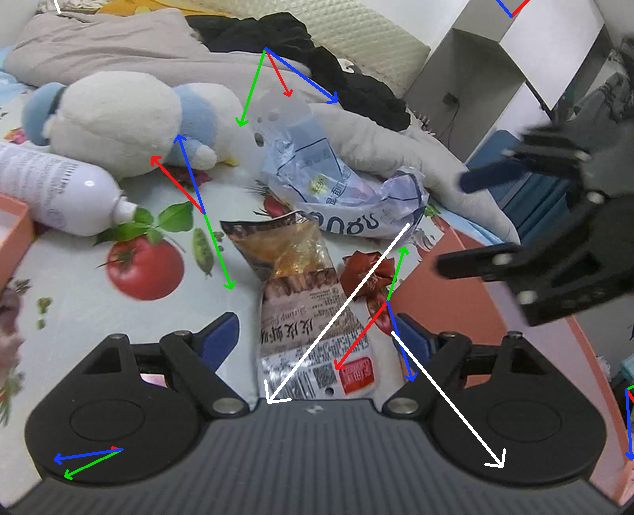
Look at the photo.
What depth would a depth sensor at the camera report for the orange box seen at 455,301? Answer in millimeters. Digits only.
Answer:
240
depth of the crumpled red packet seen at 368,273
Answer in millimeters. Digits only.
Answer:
291
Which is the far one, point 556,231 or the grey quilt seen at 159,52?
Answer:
grey quilt seen at 159,52
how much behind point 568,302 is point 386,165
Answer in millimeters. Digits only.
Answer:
501
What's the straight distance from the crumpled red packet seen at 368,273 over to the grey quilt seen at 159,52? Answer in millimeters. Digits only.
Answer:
498
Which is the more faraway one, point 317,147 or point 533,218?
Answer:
point 533,218
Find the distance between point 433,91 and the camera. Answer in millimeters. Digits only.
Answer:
1768
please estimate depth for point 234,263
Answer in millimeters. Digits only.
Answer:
269
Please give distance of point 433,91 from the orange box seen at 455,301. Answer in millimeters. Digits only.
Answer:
2041
